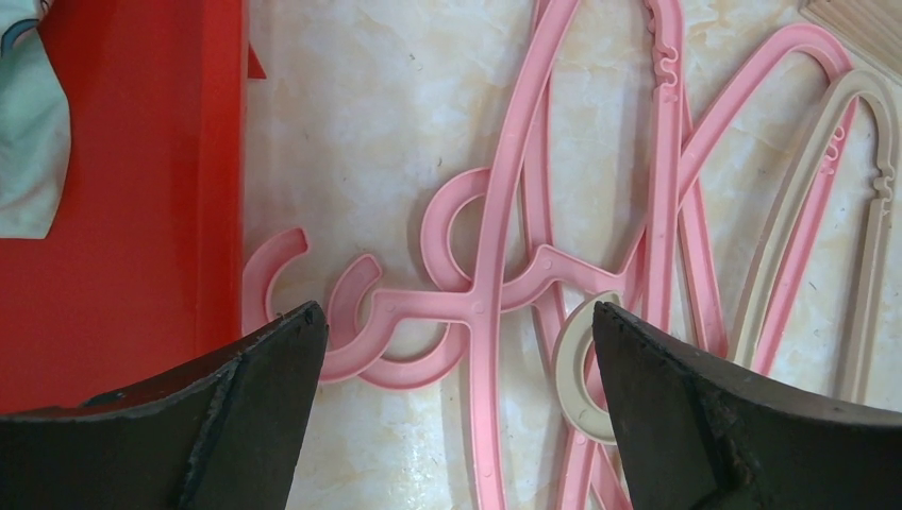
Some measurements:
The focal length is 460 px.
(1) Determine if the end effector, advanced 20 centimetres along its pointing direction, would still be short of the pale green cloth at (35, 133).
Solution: No.
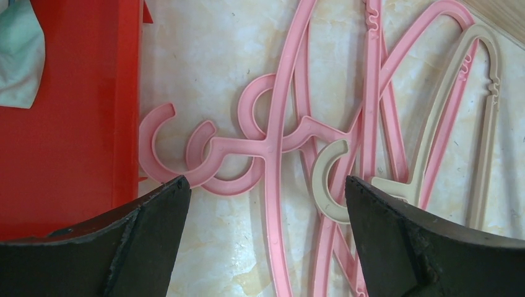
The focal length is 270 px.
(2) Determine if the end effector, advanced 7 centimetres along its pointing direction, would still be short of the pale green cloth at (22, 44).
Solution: Yes.
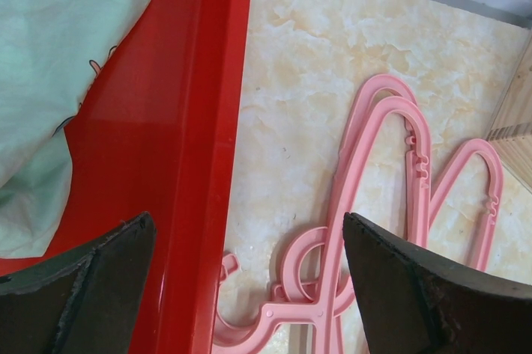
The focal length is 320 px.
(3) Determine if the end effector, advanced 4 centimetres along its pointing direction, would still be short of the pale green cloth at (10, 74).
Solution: Yes.
